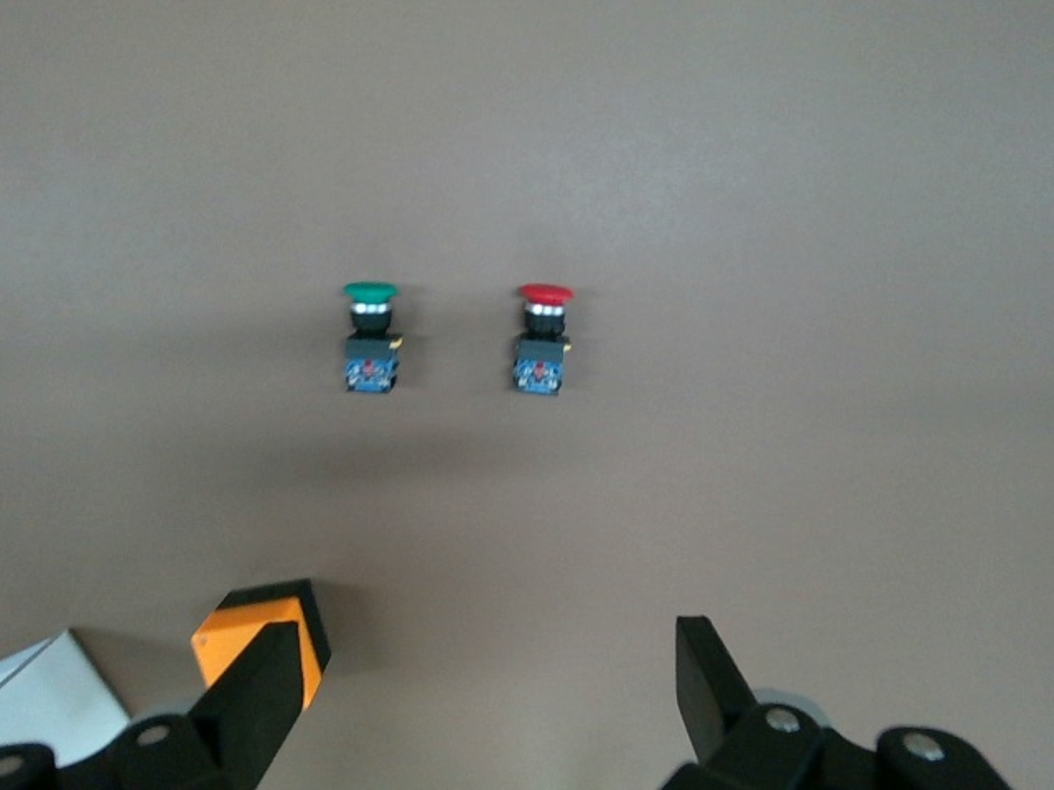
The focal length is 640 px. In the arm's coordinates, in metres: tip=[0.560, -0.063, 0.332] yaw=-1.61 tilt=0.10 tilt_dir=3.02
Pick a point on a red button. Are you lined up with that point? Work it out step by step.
Red button: pixel (545, 336)
Where the gripper would land: (514, 386)
Error right in the picture ≈ 0.024 m
Error up in the picture ≈ 0.036 m
Picture right, in the arm's axes = (cos(yaw), sin(yaw)) = (cos(-1.61), sin(-1.61)) = (-0.039, -0.999)
Picture up, in the arm's axes = (-sin(yaw), cos(yaw)) = (0.999, -0.039)
Move = error right · picture right + error up · picture up = 0.024 · (-0.039, -0.999) + 0.036 · (0.999, -0.039) = (0.035, -0.025) m
New position = tip + move = (0.560, -0.063) + (0.035, -0.025) = (0.595, -0.088) m
Length of the move = √(0.035² + (-0.025)²) = 0.043 m
Lined up (within 0.02 m)? 0.043 ≥ 0.02, so no
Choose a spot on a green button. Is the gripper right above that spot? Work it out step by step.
Green button: pixel (371, 336)
Where the gripper would land: (514, 386)
Error right in the picture ≈ -0.105 m
Error up in the picture ≈ 0.039 m
Picture right, in the arm's axes = (cos(yaw), sin(yaw)) = (cos(-1.61), sin(-1.61)) = (-0.039, -0.999)
Picture up, in the arm's axes = (-sin(yaw), cos(yaw)) = (0.999, -0.039)
Move = error right · picture right + error up · picture up = -0.105 · (-0.039, -0.999) + 0.039 · (0.999, -0.039) = (0.043, 0.103) m
New position = tip + move = (0.560, -0.063) + (0.043, 0.103) = (0.603, 0.040) m
Length of the move = √(0.043² + 0.103²) = 0.112 m
Lined up (within 0.02 m)? 0.112 ≥ 0.02, so no
